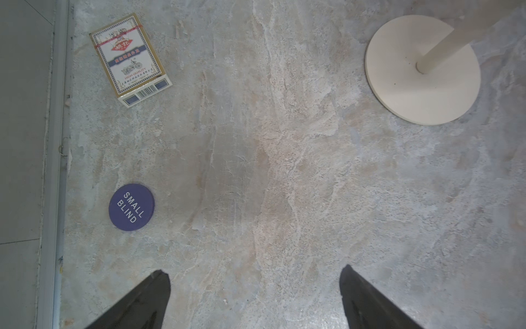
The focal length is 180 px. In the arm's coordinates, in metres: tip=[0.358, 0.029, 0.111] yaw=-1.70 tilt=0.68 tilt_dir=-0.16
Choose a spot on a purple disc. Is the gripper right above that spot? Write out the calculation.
Purple disc: at (132, 203)
Spot straight below the gripper: (254, 245)
Error right in the picture: about -0.129 m
Error up in the picture: about 0.041 m
Picture right, in the arm's axes = (cos(yaw), sin(yaw)) = (cos(-1.70), sin(-1.70)) = (-0.129, -0.992)
Picture up, in the arm's axes = (-sin(yaw), cos(yaw)) = (0.992, -0.129)
Move = error right * picture right + error up * picture up = -0.129 * (-0.129, -0.992) + 0.041 * (0.992, -0.129) = (0.057, 0.123) m
New position = tip + move = (0.358, 0.029) + (0.057, 0.123) = (0.415, 0.152) m
Length of the move = sqrt(0.057^2 + 0.123^2) = 0.136 m
Lined up (within 0.02 m)? 0.136 >= 0.02, so no
